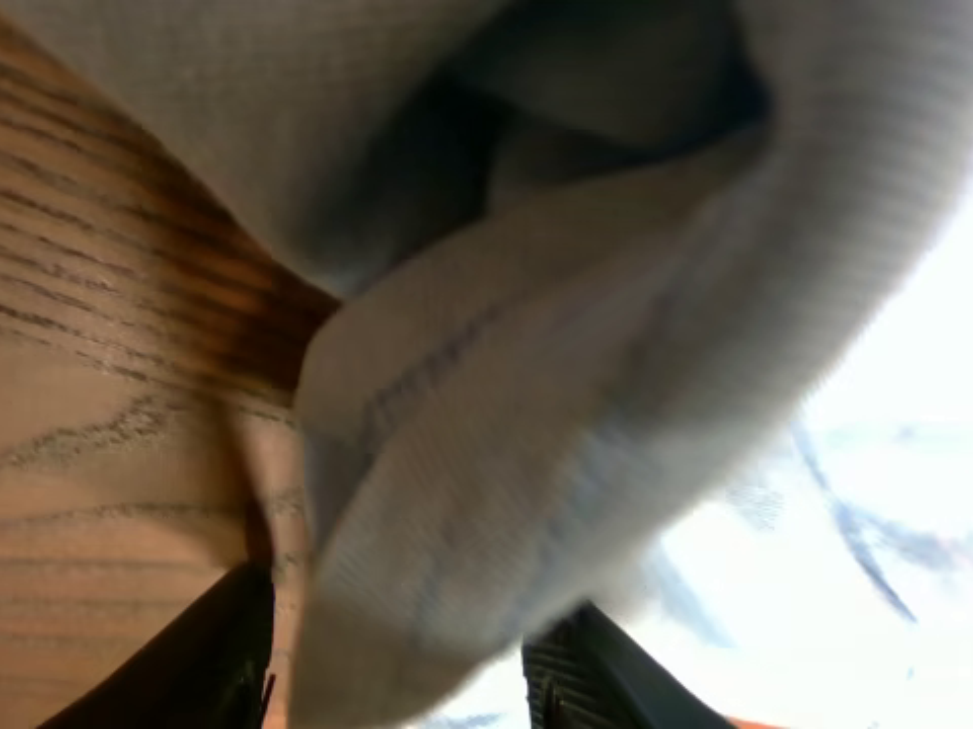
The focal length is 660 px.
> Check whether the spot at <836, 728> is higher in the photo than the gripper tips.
no
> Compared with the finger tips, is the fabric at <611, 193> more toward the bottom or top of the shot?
top
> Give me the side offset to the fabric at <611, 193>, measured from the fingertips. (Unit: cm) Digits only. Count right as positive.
2.1
